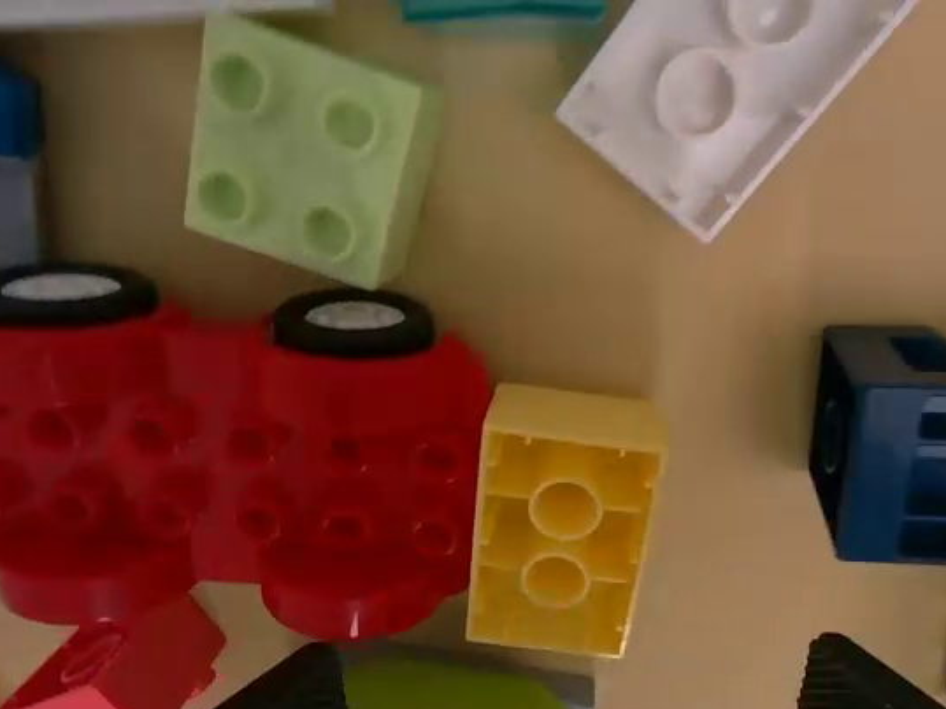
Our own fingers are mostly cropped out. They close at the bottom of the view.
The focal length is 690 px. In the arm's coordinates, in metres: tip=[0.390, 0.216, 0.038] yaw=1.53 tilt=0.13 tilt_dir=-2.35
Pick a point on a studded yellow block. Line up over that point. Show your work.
Studded yellow block: pixel (569, 472)
Spot straight below the gripper: (592, 545)
Offset right in the image ≈ -0.004 m
Offset up in the image ≈ 0.016 m
Image right, in the arm's axes = (cos(yaw), sin(yaw)) = (cos(1.53), sin(1.53)) = (0.041, 0.999)
Image up, in the arm's axes = (-sin(yaw), cos(yaw)) = (-0.999, 0.041)
Move = offset right × image right + offset up × image up = -0.004 × (0.041, 0.999) + 0.016 × (-0.999, 0.041) = (-0.016, -0.003) m
New position = tip + move = (0.390, 0.216) + (-0.016, -0.003) = (0.374, 0.213) m
Length of the move = √((-0.016)² + (-0.003)²) = 0.016 m
Lined up to begin with (within 0.02 m)? 0.016 < 0.02, so yes
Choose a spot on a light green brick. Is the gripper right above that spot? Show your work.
Light green brick: pixel (313, 153)
Spot straight below the gripper: (592, 545)
Offset right in the image ≈ -0.041 m
Offset up in the image ≈ 0.068 m
Image right, in the arm's axes = (cos(yaw), sin(yaw)) = (cos(1.53), sin(1.53)) = (0.041, 0.999)
Image up, in the arm's axes = (-sin(yaw), cos(yaw)) = (-0.999, 0.041)
Move = offset right × image right + offset up × image up = -0.041 × (0.041, 0.999) + 0.068 × (-0.999, 0.041) = (-0.070, -0.038) m
New position = tip + move = (0.390, 0.216) + (-0.070, -0.038) = (0.320, 0.178) m
Length of the move = √((-0.070)² + (-0.038)²) = 0.080 m
Lined up (within 0.02 m)? 0.080 ≥ 0.02, so no
